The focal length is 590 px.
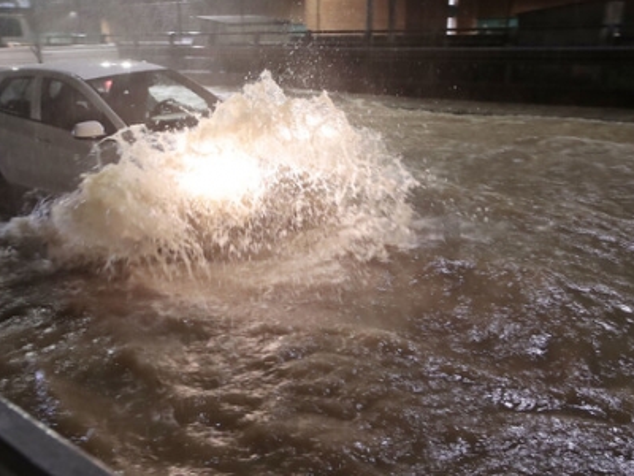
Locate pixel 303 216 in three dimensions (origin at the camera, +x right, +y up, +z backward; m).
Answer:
(-0.14, 0.22, -6.03)

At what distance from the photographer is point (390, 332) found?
13.4 ft

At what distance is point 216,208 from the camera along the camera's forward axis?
562cm

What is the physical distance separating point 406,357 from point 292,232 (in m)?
2.33

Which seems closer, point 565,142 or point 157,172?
point 157,172

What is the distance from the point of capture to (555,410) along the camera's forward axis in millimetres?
3239

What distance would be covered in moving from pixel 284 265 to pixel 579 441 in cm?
281

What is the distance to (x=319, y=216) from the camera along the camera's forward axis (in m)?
6.08

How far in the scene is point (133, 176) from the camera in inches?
207

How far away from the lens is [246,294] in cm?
464

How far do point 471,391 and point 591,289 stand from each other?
187 cm

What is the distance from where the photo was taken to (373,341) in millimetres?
3943

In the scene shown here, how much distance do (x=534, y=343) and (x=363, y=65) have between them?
49.8 ft

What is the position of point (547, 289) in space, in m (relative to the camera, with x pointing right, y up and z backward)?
(1.84, -0.41, -4.70)

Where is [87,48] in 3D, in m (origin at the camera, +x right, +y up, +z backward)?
(-6.35, 5.25, -16.13)

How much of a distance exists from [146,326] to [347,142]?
3.86 metres

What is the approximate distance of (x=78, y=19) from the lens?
105 feet

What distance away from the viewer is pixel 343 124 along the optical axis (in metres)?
7.13

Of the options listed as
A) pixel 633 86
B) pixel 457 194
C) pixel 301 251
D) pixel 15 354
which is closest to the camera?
pixel 15 354

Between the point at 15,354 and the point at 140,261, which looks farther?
the point at 140,261

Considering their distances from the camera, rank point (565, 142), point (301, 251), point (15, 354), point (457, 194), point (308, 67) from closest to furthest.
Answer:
point (15, 354), point (301, 251), point (457, 194), point (565, 142), point (308, 67)

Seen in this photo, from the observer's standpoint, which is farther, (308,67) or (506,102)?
(308,67)

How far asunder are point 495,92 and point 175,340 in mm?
13441
